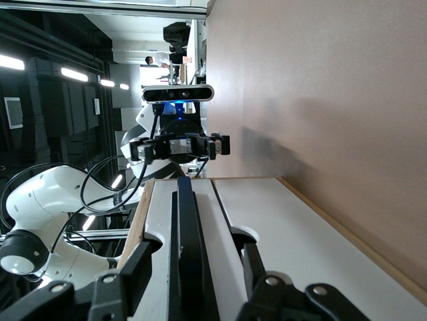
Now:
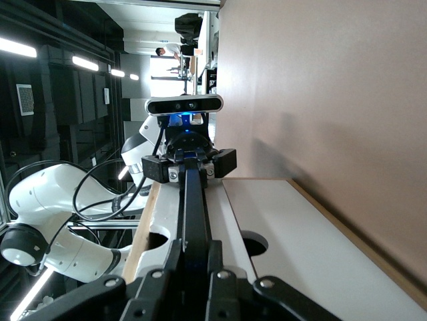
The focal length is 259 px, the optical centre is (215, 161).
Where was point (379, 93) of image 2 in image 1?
[357, 88]
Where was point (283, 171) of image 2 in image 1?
[273, 170]
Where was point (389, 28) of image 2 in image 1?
[362, 27]
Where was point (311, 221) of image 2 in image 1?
[300, 215]
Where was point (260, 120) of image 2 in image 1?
[249, 122]
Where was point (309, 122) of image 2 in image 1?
[295, 121]
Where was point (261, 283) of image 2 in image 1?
on the gripper
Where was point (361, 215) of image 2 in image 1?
[347, 206]
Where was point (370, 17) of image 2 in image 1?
[345, 17]
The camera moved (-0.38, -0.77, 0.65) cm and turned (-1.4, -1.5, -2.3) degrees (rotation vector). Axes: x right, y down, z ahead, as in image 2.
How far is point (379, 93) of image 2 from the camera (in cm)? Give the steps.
In image 1: (357, 88)
Lens distortion: small
Corrected for the turn = (357, 88) rotated by (1.4, 1.5, 2.3) degrees = (370, 86)
Disparity in x = 370 − 379 = -9 px, too small to triangulate
Depth ≈ 21.5 cm
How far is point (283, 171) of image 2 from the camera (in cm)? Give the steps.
In image 1: (273, 170)
Lens distortion: small
Corrected for the turn = (273, 170) rotated by (1.4, 1.5, 2.3) degrees = (280, 166)
Disparity in y = 166 − 171 = -5 px, too small to triangulate
Depth ≈ 43.1 cm
